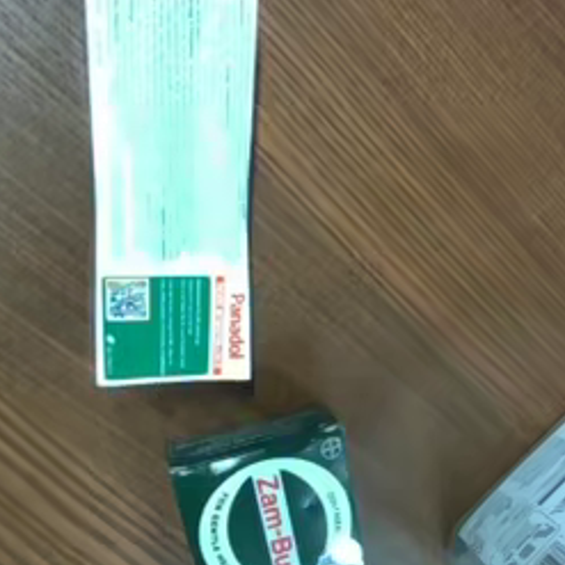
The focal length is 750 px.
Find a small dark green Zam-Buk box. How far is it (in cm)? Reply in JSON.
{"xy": [264, 492], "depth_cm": 25.8}
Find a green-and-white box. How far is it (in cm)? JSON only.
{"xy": [172, 35], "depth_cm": 21.7}
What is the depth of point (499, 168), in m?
0.273
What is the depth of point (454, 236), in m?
0.276
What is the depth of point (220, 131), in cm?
22.6
